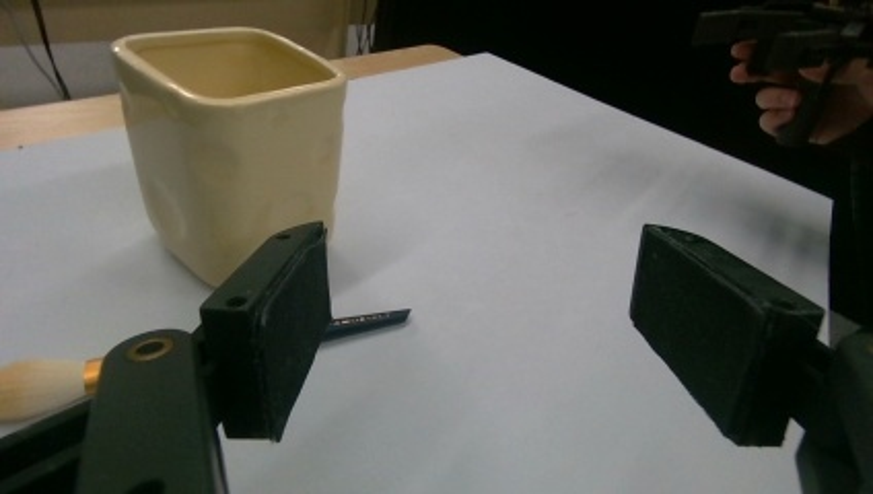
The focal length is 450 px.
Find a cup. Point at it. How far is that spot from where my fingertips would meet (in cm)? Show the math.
Where the fingertips would meet: at (476, 255), depth ~ 11.2 cm
Cup: at (268, 178), depth ~ 20.4 cm
Forward = object depth - fingertip depth = 20.4 - 11.2 = 9.2 cm
Right of the fingertips ~ -8.7 cm
Down from the fingertips ~ -3.4 cm
Distance = sqrt(forward**2 + right**2 + down**2) = sqrt(9.2**2 + (-8.7)**2 + (-3.4)**2) = 13.1 cm
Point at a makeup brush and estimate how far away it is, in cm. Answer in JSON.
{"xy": [44, 383], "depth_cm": 17.8}
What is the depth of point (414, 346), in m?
0.24
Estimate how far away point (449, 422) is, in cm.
21.3
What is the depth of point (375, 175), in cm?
36.6
